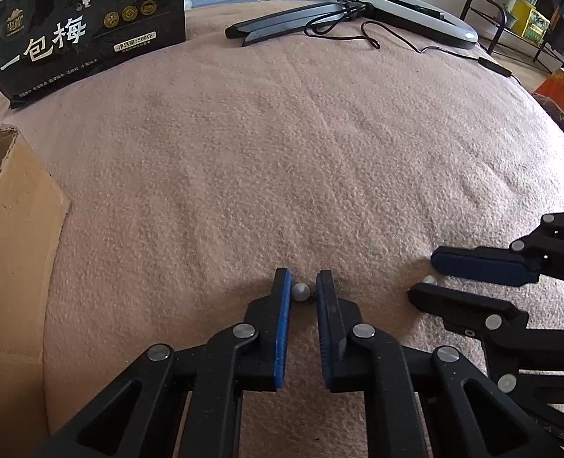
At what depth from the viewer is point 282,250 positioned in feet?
0.42

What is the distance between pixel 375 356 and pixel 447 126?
19.8cm

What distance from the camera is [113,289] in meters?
0.11

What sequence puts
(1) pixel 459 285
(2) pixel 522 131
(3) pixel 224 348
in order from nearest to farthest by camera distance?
(3) pixel 224 348 < (1) pixel 459 285 < (2) pixel 522 131

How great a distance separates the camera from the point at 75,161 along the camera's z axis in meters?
0.15

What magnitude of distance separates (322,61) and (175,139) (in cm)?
15.3

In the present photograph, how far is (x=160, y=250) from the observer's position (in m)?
0.12

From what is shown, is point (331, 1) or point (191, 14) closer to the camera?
point (191, 14)

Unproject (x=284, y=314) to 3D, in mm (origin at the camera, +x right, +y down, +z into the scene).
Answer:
(1, 29, 91)

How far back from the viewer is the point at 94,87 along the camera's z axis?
190mm

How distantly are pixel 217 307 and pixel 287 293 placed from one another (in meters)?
0.03

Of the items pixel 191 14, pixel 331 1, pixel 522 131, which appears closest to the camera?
pixel 522 131

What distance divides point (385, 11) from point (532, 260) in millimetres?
383

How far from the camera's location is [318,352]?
0.11m

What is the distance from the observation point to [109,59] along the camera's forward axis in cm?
20.2

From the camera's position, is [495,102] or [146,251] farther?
[495,102]

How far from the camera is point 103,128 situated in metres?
0.16

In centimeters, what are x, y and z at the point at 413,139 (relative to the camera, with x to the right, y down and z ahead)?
(9.3, -6.3, 17.2)

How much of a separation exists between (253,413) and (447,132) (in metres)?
0.23

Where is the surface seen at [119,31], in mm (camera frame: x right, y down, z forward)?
(-167, -189, 182)

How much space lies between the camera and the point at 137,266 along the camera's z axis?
0.395ft

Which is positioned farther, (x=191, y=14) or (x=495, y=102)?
(x=191, y=14)

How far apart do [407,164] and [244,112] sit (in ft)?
0.38
